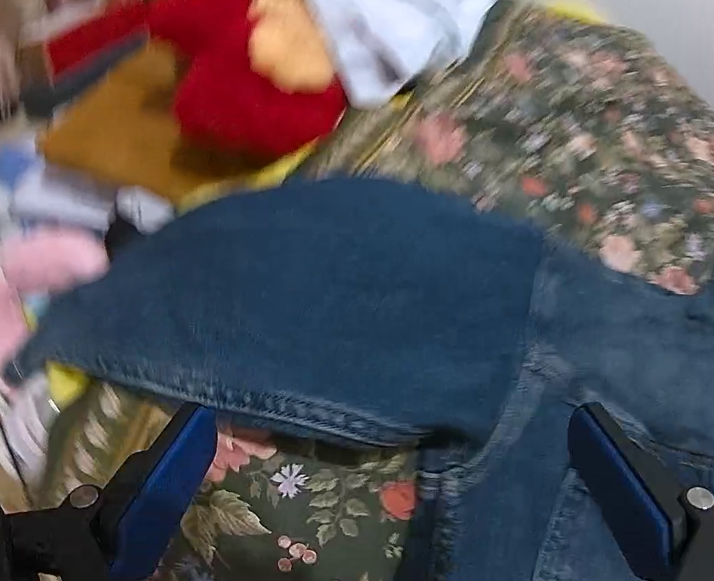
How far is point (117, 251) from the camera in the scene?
36.9cm

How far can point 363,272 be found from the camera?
0.736 feet

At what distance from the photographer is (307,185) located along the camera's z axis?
0.853ft

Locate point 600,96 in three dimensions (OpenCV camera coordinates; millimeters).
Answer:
(337, -274, 480)

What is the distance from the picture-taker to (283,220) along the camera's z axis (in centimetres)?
23.6

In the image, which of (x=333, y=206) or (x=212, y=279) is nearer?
(x=212, y=279)

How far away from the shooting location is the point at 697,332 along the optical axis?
0.883 ft

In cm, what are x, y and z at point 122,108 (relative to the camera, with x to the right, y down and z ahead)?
(-29.4, -22.1, 43.2)

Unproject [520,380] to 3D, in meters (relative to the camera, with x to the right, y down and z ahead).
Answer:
(0.088, 0.049, 0.214)

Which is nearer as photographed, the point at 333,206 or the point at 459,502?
the point at 459,502

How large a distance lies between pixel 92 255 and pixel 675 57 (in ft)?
5.433

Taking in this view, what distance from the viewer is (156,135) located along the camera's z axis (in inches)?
16.29

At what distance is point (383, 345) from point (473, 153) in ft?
0.724

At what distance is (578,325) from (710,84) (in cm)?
149.0

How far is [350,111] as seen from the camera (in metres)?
0.337

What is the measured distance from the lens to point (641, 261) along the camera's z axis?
0.330 m

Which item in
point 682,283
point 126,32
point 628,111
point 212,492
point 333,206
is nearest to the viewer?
point 212,492

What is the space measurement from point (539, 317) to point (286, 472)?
6.88 inches

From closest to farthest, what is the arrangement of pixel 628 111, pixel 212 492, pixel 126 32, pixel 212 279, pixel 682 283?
pixel 212 492
pixel 212 279
pixel 682 283
pixel 628 111
pixel 126 32

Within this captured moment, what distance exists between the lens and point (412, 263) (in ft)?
0.774

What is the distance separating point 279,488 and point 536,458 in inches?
5.41

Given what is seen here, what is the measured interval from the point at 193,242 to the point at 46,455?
6.07 inches

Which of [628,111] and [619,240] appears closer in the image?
[619,240]
